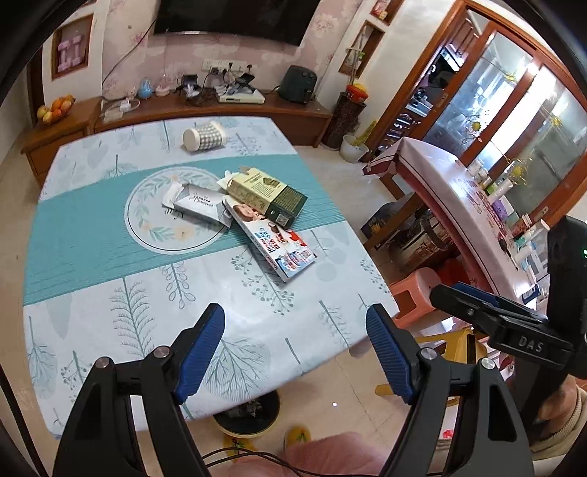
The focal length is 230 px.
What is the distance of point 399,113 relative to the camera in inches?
64.77

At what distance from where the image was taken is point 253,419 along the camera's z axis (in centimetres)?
64.0

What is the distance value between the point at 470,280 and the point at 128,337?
1.79 meters

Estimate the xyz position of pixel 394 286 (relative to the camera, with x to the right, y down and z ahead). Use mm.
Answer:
(546, 202, 1118)

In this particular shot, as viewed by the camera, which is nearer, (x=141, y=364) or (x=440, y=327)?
(x=141, y=364)

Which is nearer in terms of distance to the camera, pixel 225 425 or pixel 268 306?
pixel 268 306

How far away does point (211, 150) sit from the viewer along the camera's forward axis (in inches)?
18.09

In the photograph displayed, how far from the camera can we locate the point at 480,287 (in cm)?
69.8

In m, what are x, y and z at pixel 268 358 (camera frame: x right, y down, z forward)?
(-0.032, 0.147, 0.277)

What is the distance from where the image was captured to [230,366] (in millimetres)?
255

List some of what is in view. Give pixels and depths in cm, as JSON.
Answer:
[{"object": "grey packet", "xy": [198, 206], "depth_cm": 34.2}, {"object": "chocolate box", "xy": [275, 242], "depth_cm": 35.3}, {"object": "green box", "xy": [265, 195], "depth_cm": 36.7}]

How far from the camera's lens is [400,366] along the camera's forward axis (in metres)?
0.07

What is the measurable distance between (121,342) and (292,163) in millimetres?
512

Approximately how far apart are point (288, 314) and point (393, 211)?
1.22 meters

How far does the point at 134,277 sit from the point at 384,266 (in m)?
1.41

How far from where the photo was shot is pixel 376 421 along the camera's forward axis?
32.51 inches

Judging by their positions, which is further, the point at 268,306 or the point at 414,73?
the point at 414,73

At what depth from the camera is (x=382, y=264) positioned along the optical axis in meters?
1.41
